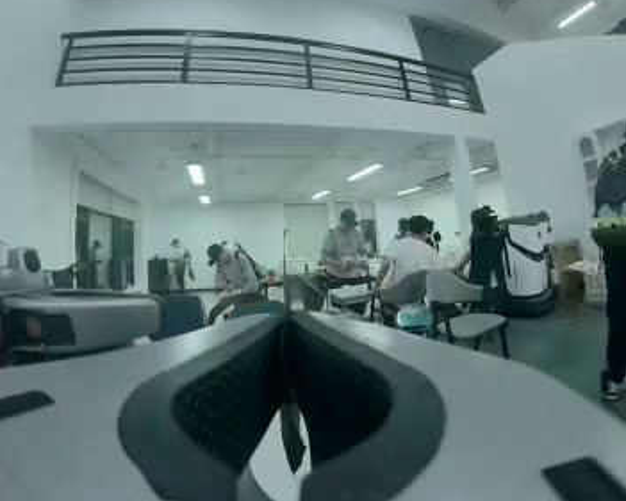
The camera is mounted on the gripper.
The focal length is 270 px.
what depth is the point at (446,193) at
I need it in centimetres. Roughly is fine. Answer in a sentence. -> The point at (446,193) lies at roughly 849 cm from the camera.
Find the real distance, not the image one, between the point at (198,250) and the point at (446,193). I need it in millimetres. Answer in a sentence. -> Between the point at (198,250) and the point at (446,193), the distance is 7810 mm.
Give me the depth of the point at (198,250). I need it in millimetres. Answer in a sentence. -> From where the picture was taken, the point at (198,250) is about 6448 mm away.
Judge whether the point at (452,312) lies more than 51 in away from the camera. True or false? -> true
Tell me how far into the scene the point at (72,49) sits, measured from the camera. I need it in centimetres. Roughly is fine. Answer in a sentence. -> From the lens, the point at (72,49) is about 198 cm away.
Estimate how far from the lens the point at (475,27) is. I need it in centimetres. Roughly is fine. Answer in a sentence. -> The distance between the lens and the point at (475,27) is 415 cm.
